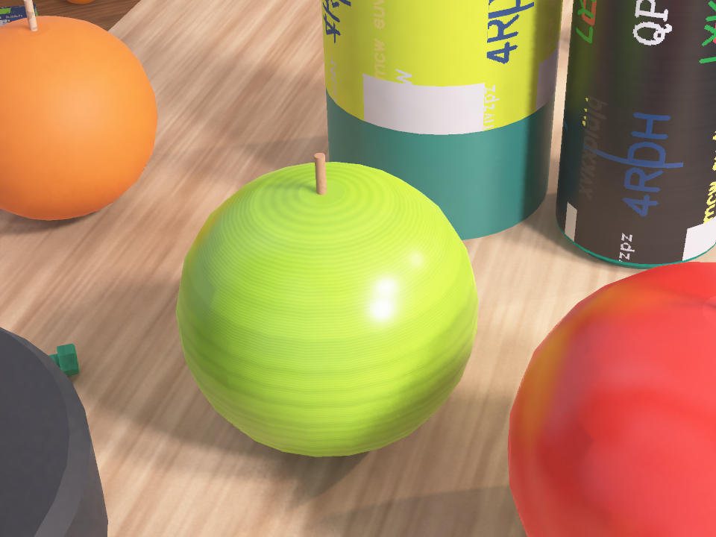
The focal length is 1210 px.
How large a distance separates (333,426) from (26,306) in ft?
0.436

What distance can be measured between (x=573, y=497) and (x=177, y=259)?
0.190 meters

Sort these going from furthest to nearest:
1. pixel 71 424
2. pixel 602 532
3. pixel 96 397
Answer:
pixel 96 397 → pixel 71 424 → pixel 602 532

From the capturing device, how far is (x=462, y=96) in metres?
0.360

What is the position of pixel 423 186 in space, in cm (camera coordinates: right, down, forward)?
(2.1, -2.6, 38.0)

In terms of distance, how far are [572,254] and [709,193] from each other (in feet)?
0.155

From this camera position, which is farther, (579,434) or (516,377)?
(516,377)

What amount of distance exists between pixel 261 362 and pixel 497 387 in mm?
86

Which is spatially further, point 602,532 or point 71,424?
point 71,424

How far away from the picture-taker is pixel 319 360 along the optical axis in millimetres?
272

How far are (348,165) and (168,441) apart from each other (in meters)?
0.089

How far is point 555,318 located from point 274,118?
6.05 inches

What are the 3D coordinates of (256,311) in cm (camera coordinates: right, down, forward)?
(-2.3, 1.0, 27.4)

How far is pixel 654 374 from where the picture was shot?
0.750 feet

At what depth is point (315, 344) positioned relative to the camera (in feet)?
0.891

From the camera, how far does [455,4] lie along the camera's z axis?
1.124 ft

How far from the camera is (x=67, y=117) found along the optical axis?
14.48 inches

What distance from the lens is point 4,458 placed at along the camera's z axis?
0.883 ft

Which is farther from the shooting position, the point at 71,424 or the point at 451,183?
the point at 451,183

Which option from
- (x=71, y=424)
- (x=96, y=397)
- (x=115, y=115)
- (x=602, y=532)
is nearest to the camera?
(x=602, y=532)

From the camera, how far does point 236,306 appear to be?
0.277m

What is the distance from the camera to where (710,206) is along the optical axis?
0.364 metres

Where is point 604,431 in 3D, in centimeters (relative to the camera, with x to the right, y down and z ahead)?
(4.7, 3.1, 22.9)
